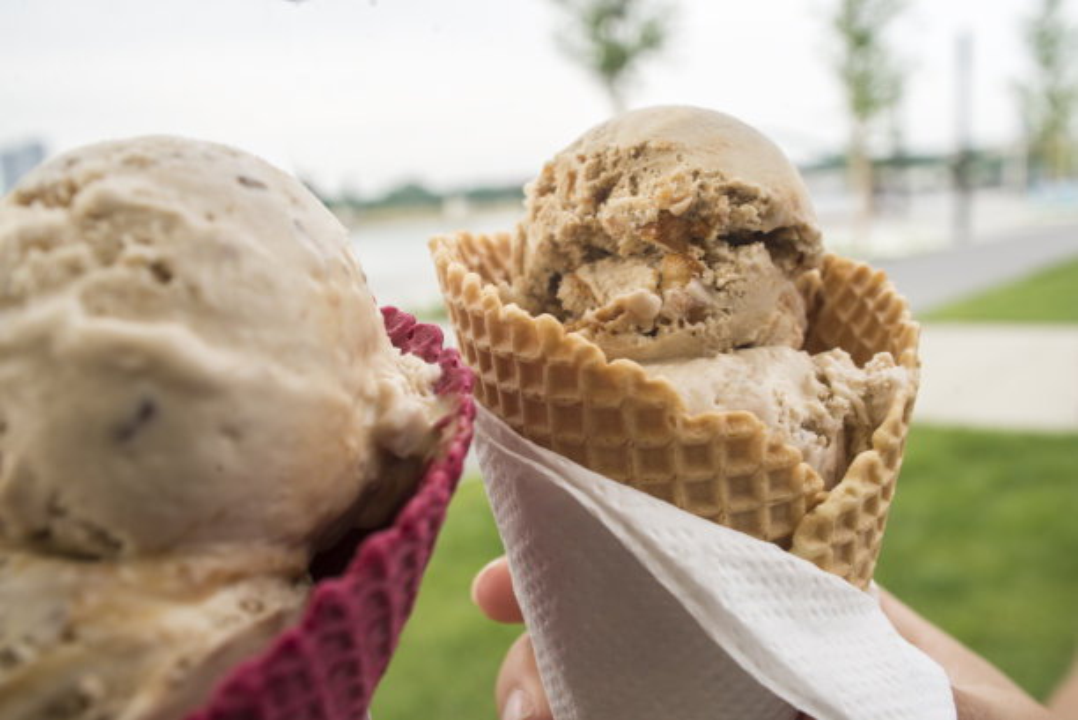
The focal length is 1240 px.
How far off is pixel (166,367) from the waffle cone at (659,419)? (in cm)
Roughly 8.1 centimeters.

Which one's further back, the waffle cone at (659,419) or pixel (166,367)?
The waffle cone at (659,419), I'd say.

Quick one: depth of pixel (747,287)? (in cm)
Pixel (747,287) sits about 22.7 centimeters away.

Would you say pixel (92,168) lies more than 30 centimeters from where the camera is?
No.

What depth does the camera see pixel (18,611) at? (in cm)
Estimated at 15.5 centimeters.

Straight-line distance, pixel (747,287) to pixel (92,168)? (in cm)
About 11.5 centimeters.

